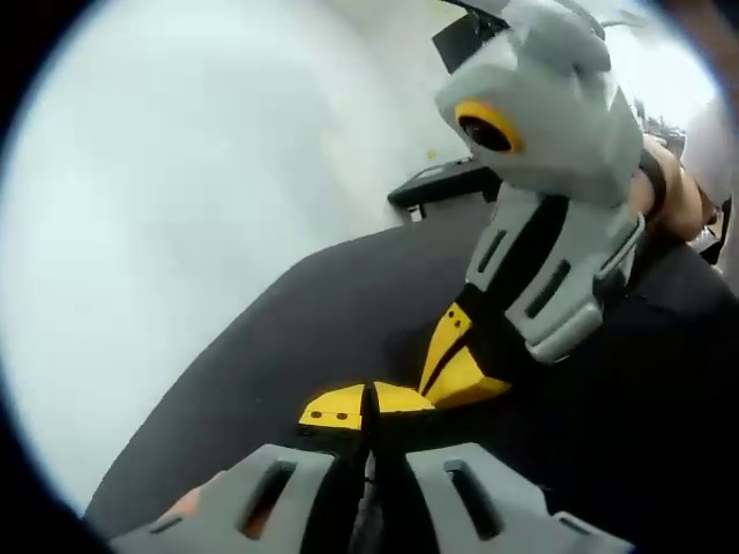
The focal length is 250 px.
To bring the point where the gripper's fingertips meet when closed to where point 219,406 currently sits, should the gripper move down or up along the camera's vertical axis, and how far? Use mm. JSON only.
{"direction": "down", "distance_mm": 85}

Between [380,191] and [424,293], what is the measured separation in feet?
3.274

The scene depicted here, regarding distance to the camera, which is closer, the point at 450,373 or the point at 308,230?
the point at 450,373

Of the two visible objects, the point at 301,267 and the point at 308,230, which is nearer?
the point at 301,267

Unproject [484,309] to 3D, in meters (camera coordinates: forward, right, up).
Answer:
(0.103, 0.050, -0.015)

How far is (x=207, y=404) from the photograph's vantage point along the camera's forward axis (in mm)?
201

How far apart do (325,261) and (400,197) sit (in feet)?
2.843

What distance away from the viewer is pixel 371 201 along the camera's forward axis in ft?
3.407

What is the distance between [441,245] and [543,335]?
28.2 centimetres

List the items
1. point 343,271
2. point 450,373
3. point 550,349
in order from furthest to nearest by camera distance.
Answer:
point 343,271 > point 450,373 > point 550,349

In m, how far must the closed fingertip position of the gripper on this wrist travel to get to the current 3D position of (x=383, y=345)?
0.073

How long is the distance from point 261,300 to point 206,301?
11.5cm

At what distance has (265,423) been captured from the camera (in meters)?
0.157

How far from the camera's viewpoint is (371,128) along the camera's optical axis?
119.1cm

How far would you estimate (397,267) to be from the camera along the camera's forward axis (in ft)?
1.091

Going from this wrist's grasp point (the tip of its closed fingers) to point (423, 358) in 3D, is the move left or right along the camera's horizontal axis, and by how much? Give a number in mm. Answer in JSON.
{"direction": "right", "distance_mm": 37}

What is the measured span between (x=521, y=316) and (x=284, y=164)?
0.694 metres

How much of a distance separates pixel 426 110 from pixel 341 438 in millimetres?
2284

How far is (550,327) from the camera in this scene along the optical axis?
0.067m

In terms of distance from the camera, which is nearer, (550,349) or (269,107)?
(550,349)

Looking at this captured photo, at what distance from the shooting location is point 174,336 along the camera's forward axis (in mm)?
300

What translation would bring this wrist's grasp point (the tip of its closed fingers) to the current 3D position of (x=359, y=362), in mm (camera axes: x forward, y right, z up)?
(65, -9, -19)

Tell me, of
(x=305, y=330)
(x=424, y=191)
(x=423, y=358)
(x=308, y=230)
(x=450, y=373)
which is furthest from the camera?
(x=424, y=191)

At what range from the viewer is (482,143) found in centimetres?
7.9

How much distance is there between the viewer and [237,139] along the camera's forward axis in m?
0.459

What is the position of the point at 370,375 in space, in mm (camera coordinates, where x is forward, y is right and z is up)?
(172, -3, -73)

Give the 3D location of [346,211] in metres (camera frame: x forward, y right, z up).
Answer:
(0.855, -0.099, 0.237)
